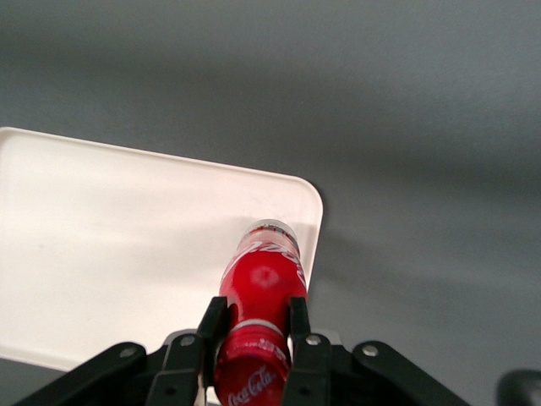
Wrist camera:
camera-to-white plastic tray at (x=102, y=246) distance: 0.351 m
